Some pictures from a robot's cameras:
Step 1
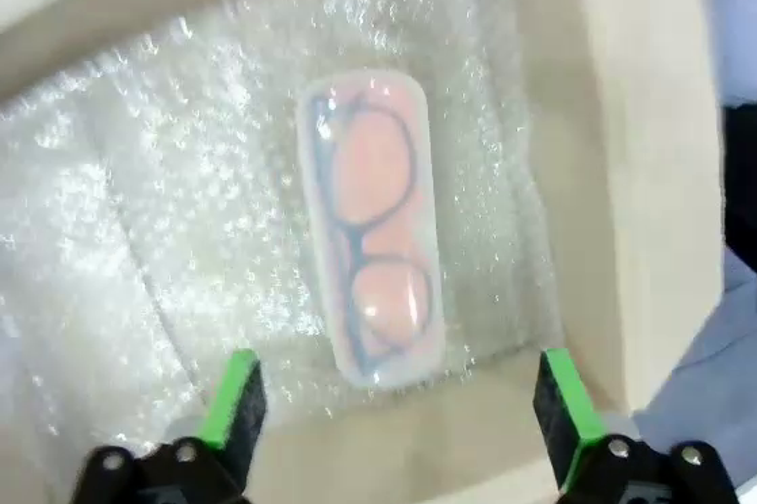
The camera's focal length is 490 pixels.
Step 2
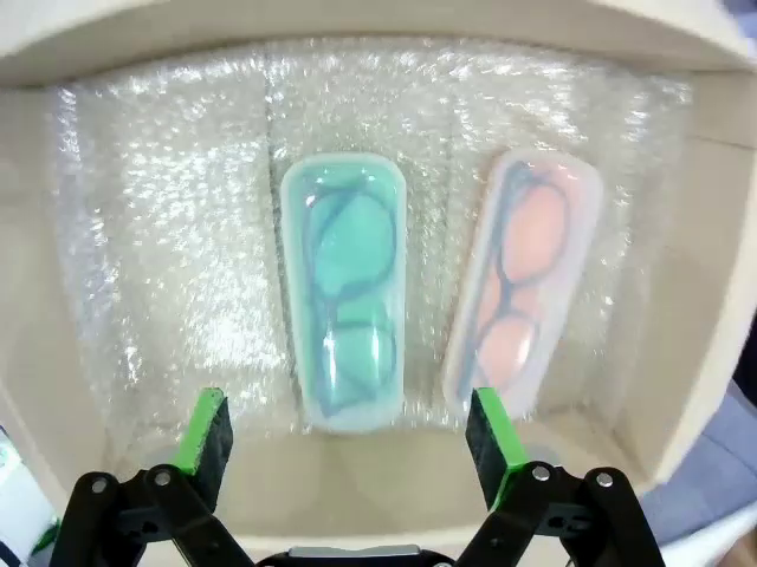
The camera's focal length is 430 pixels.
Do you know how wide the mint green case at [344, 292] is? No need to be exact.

Roughly 0.06 m

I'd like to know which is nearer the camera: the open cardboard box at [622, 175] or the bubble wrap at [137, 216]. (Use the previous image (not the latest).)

The open cardboard box

